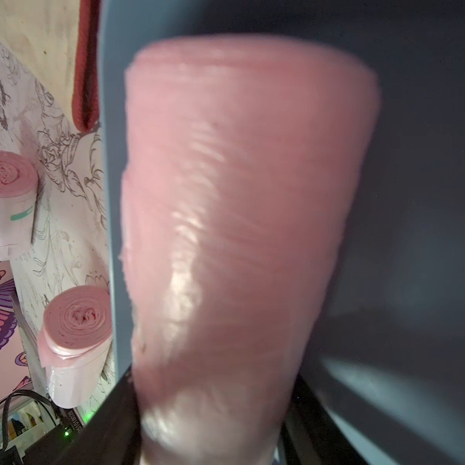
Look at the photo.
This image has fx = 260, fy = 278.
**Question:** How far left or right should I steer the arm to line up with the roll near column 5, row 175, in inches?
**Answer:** 7.0 inches left, roughly.

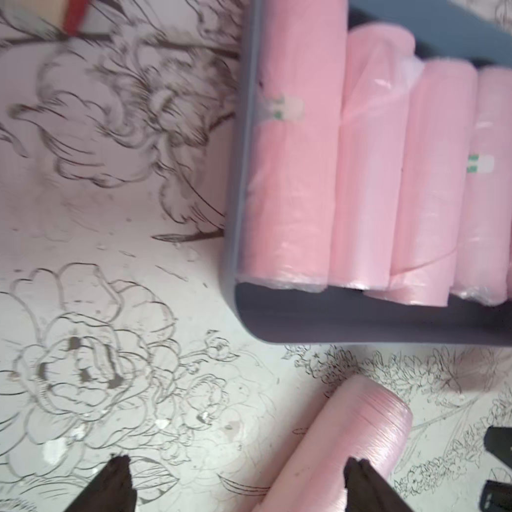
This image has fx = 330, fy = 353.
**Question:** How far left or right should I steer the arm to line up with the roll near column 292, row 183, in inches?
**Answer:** 0.9 inches right, roughly.

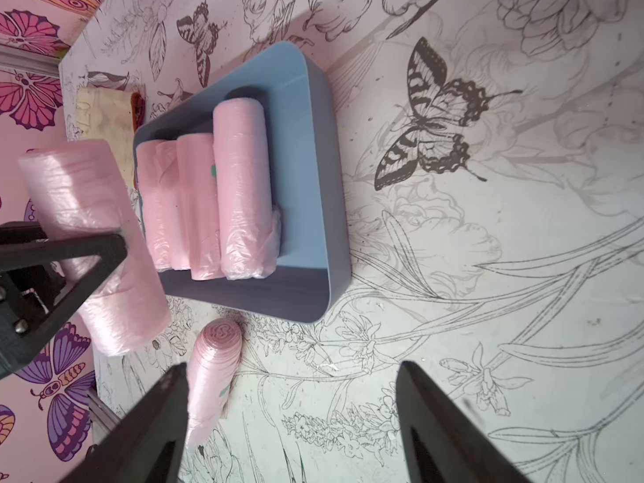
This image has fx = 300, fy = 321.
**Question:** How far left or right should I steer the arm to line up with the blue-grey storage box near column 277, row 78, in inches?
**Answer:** 0.6 inches left, roughly.

